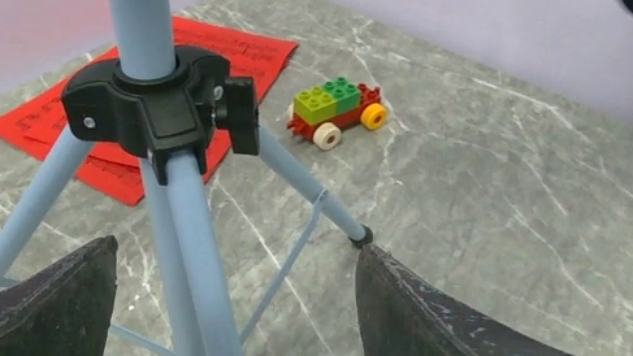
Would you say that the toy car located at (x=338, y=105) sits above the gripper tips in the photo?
Yes.
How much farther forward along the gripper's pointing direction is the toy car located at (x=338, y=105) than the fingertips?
Around 34.9 cm to go.
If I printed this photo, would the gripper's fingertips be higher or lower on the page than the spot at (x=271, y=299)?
The gripper's fingertips are higher in the photo.
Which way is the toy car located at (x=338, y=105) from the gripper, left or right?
Right, no doubt.
